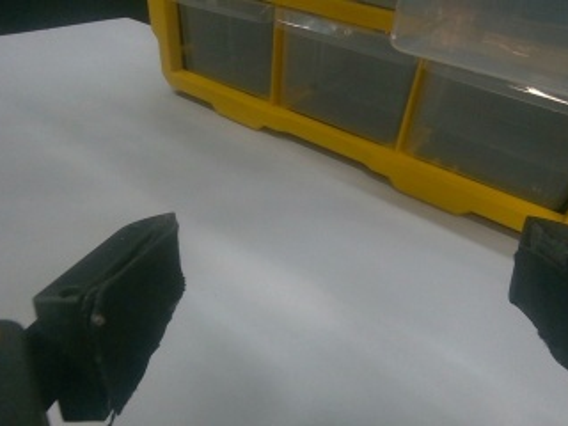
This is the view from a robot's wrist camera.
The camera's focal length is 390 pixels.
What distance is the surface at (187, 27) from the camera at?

0.37 m

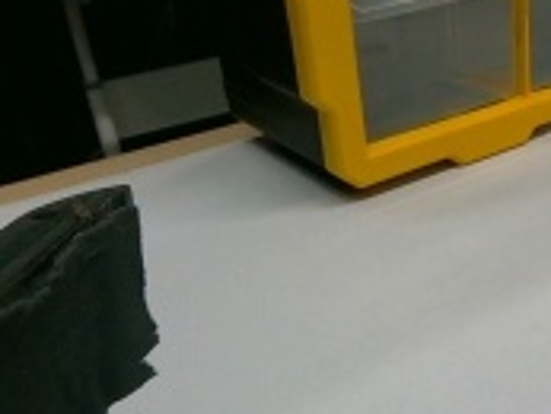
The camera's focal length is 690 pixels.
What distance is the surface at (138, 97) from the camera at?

1.84 m

